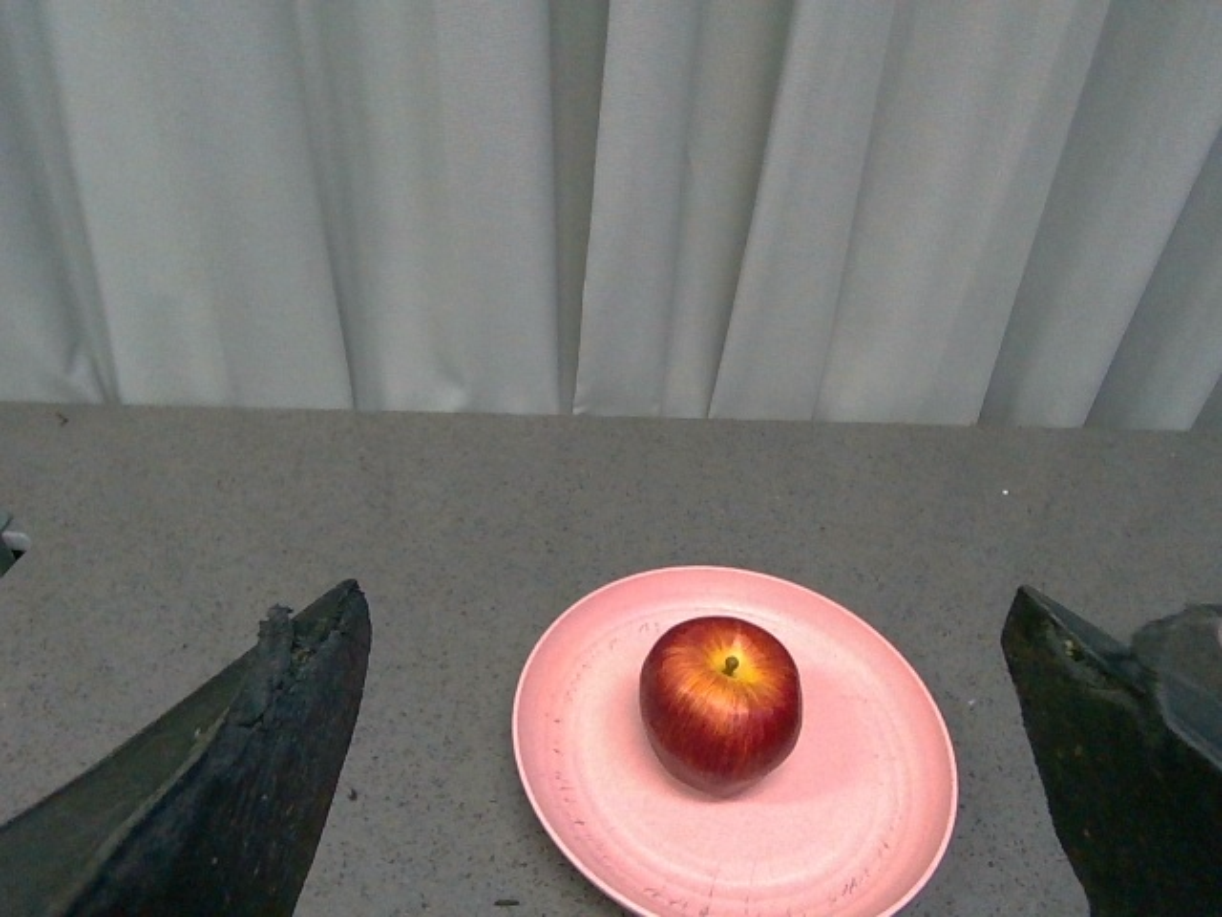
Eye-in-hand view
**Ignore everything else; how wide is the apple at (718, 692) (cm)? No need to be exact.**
8 centimeters.

